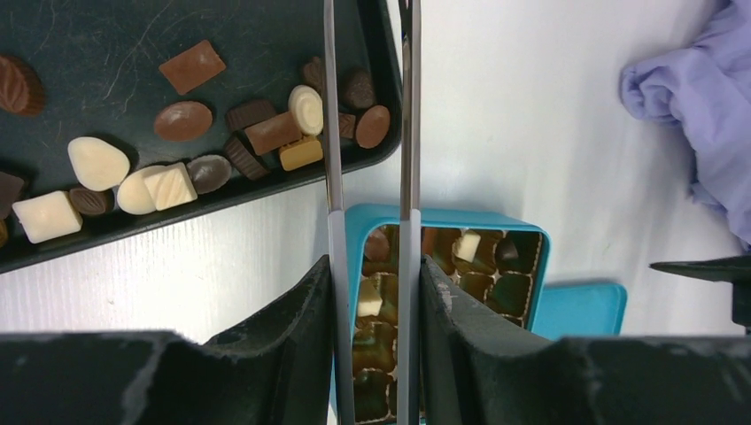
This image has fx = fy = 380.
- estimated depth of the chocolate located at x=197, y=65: 25.0 cm
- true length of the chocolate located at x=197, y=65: 3.6 cm
